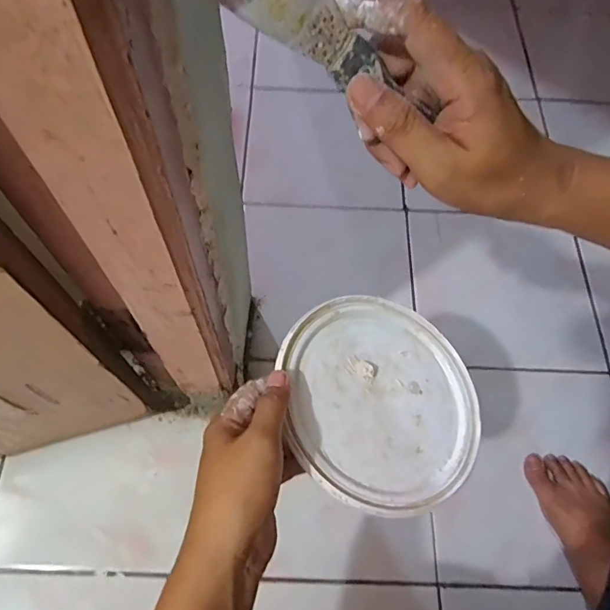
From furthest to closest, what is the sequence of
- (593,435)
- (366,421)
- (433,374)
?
(593,435) → (433,374) → (366,421)

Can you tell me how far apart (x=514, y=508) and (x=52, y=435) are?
0.63 m

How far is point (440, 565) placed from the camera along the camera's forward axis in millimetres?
626

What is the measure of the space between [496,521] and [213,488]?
0.53m

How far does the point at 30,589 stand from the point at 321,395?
504 mm

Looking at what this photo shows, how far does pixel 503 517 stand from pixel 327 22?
66.5 cm

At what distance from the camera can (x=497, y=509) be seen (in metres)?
0.66

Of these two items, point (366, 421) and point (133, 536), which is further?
point (133, 536)

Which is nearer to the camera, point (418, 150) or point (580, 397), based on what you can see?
point (418, 150)

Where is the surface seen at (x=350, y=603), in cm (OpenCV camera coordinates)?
(5.9, 39.7, 60.8)

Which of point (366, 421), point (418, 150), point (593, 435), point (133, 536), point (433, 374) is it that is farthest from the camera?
point (593, 435)

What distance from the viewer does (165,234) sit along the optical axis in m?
0.30

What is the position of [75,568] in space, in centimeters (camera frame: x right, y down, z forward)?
(-29.8, 34.1, 58.6)

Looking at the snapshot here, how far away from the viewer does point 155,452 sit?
26.17 inches

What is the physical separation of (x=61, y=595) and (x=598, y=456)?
77.1cm

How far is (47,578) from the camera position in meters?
0.58

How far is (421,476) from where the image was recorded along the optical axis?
366mm

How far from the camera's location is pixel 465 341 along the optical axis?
761 millimetres

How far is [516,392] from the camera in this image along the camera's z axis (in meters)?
0.74

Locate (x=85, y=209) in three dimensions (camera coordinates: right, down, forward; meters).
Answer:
(-0.130, -0.056, 0.277)

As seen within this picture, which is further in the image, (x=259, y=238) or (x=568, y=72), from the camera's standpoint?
(x=568, y=72)

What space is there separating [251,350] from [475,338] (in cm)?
36.2

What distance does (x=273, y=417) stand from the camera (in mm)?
310
